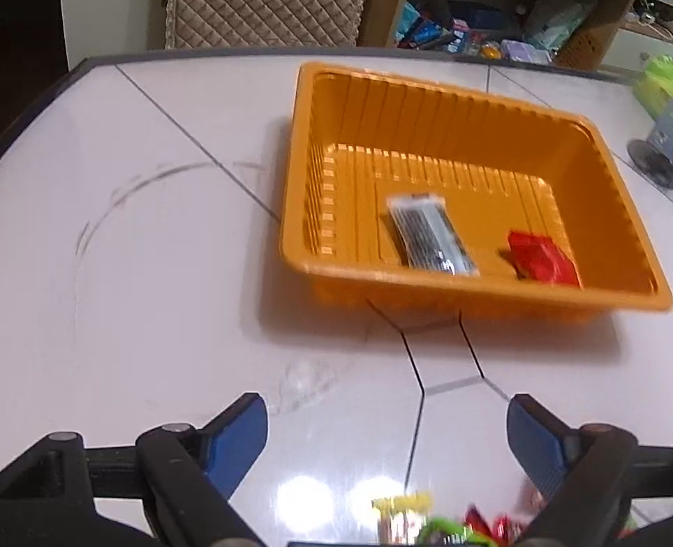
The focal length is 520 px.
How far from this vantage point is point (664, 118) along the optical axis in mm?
492

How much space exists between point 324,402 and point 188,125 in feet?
0.886

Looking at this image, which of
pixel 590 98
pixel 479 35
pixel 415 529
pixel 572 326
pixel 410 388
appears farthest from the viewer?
pixel 479 35

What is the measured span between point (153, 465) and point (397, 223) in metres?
0.314

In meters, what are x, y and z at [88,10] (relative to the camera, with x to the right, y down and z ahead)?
(-0.671, -0.685, 1.131)

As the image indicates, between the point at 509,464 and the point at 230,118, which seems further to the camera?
the point at 230,118

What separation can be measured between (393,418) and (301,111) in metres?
0.220

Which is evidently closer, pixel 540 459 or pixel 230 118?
pixel 540 459

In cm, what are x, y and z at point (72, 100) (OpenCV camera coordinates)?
(-25.5, -16.3, 43.2)

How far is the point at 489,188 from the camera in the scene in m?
0.447

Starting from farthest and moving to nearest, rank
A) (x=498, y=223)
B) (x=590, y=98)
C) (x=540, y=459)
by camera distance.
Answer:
(x=590, y=98) → (x=498, y=223) → (x=540, y=459)

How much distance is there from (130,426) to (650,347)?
15.54 inches

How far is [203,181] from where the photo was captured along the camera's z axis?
395mm

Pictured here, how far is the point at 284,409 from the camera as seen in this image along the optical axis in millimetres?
300

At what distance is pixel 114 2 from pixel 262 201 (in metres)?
1.126

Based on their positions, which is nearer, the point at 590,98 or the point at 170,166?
the point at 170,166

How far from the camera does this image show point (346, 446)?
0.959 ft

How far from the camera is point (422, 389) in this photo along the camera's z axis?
0.323 meters

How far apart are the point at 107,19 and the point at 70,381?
4.082 feet

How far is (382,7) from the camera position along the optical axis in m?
1.001

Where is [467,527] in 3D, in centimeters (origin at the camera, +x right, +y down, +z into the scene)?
(6.7, 13.7, 24.8)

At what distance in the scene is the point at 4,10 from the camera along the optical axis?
6.112ft

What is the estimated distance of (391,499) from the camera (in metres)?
0.271
